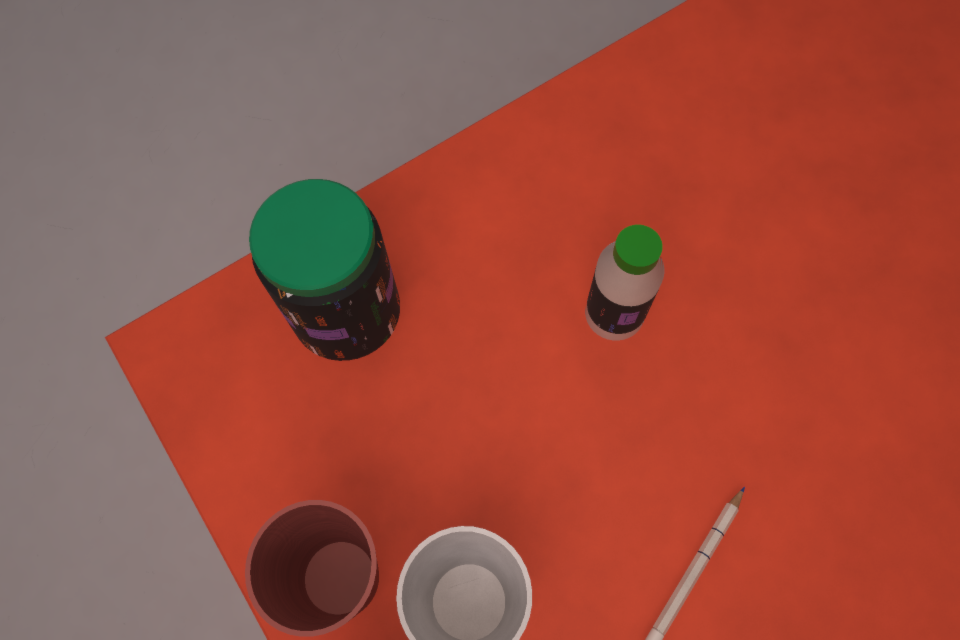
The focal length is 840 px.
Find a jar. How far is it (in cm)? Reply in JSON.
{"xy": [326, 268], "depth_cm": 51.5}
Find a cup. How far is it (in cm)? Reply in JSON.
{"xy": [311, 568], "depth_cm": 58.0}
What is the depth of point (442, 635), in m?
0.546
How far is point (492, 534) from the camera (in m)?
0.500
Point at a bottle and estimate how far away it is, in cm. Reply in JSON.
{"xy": [625, 283], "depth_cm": 55.4}
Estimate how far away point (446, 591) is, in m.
0.573
